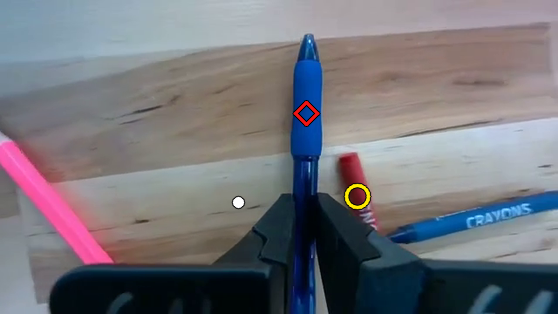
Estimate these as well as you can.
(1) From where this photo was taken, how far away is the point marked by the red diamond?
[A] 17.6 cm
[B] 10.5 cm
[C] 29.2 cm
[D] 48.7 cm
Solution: B
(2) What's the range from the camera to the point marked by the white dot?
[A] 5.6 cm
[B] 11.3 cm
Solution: B
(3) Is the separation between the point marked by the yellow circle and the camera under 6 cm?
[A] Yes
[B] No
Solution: B
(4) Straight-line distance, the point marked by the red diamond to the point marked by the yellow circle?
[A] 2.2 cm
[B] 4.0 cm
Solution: B
